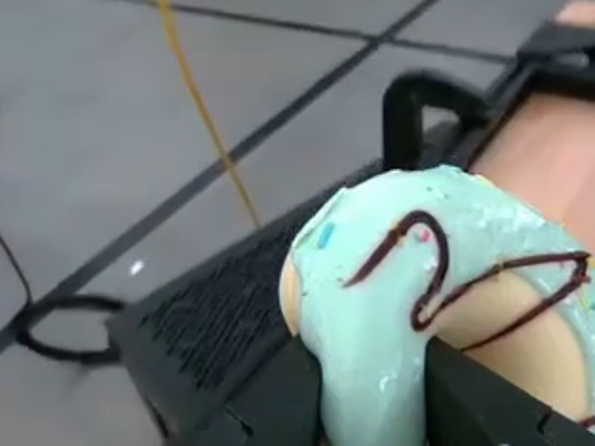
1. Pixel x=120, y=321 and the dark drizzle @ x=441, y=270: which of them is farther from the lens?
Pixel x=120, y=321
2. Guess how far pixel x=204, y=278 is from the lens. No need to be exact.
About 72 centimetres
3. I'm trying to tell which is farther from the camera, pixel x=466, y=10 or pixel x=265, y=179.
Pixel x=466, y=10
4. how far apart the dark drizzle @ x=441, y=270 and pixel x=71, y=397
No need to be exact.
About 137 centimetres
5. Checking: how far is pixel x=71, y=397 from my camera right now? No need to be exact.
About 131 centimetres
